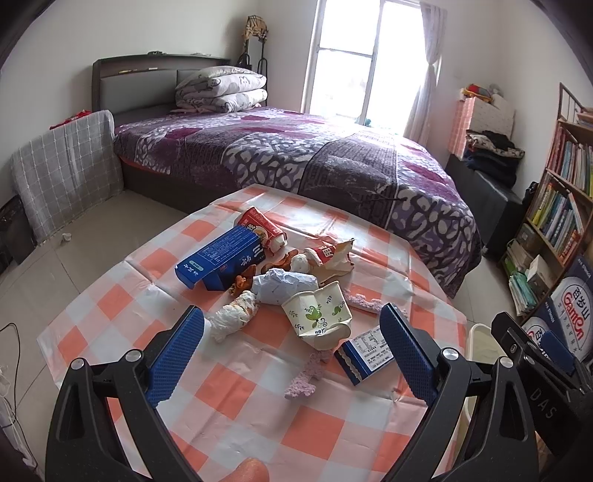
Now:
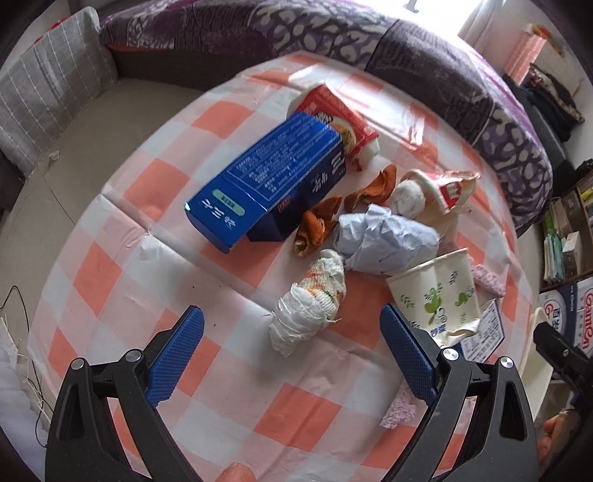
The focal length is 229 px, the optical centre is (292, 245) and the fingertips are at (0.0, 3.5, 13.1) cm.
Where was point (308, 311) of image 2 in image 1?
[229, 313]
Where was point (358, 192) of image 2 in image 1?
[267, 264]
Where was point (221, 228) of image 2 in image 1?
[191, 276]
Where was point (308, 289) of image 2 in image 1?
[231, 305]
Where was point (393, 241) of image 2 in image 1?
[277, 279]
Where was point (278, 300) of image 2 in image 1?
[216, 312]
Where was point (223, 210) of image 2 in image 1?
[193, 268]
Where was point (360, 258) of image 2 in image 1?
[261, 292]
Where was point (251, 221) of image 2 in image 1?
[205, 273]
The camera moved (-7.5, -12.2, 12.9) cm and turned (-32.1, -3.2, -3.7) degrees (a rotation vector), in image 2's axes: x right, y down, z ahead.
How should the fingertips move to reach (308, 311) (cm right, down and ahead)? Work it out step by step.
In image 1: (229, 313)
Lens distortion: small
With the camera's turn undone = (229, 313) rotated by (32.1, 3.2, 3.7) degrees = (243, 177)
Parallax in y = 177 - 311 = -134 px
Pixels from centre = 177 - 245 = -68 px
Depth = (focal length * move down - pixels from centre * move ahead) / parallax = (229 * (-12.2) - (-68) * 12.9) / (-134) = (-2793.8 - (-877.2)) / (-134) = -1916.6 / (-134) = 14.3 cm
Right of the camera = (x - centre x) * depth / focal length = (308 - 292) * 14.3 / 229 = 1.0 cm
Down from the camera = (y - centre y) * depth / focal length = (311 - 245) * 14.3 / 229 = 4.1 cm
Offset = (right, down, depth) - fingertips = (1.0, 4.1, 14.3) - (0.0, 3.5, 13.1) = (1.0, 0.6, 1.2) cm
Is that point where the fingertips would close? maybe
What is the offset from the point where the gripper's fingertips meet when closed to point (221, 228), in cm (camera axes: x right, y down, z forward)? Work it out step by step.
In image 1: (191, 276)
Lens distortion: small
With the camera's turn undone = (191, 276) rotated by (32.1, 3.2, 3.7) degrees = (200, 135)
Parallax in y = 135 - 228 = -93 px
Pixels from centre = 135 - 245 = -110 px
Depth = (focal length * move down - pixels from centre * move ahead) / parallax = (229 * (-12.2) - (-110) * 12.9) / (-93) = (-2793.8 - (-1419)) / (-93) = -1374.8 / (-93) = 14.8 cm
Right of the camera = (x - centre x) * depth / focal length = (221 - 292) * 14.8 / 229 = -4.6 cm
Down from the camera = (y - centre y) * depth / focal length = (228 - 245) * 14.8 / 229 = -1.1 cm
Offset = (right, down, depth) - fingertips = (-4.6, -1.1, 14.8) - (0.0, 3.5, 13.1) = (-4.6, -4.6, 1.7) cm
Is that point where the fingertips would close? no
